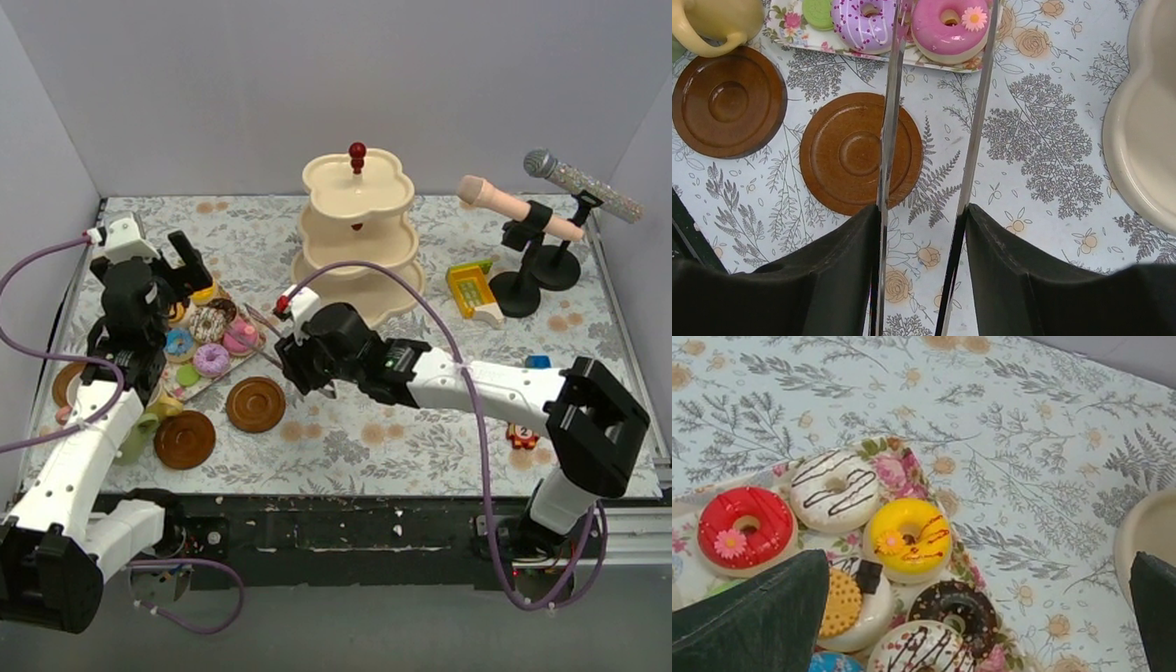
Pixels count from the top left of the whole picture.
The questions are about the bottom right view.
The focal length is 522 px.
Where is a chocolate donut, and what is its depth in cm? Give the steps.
Location: (952, 611)
Edges: (922, 592), (995, 636)
Size in the image = √((995 - 922)² + (636 - 592)²) = 85 px
Actual size ≈ 6.1 cm
Depth = focal length × actual size / size in the image = 522 × 6.1 / 85 = 37.5 cm
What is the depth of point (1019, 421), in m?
0.523
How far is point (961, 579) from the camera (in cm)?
42.2
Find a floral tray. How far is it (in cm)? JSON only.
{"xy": [892, 468], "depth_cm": 45.6}
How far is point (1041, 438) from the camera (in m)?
0.518
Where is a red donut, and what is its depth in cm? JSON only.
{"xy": [744, 527], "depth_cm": 38.1}
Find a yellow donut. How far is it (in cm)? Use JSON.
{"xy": [908, 537], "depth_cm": 41.9}
